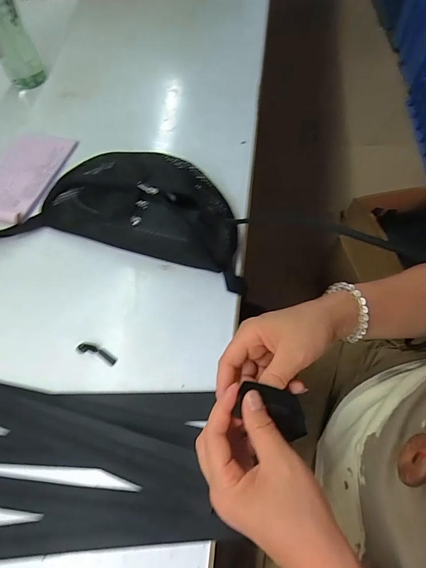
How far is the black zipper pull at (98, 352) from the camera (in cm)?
41.8
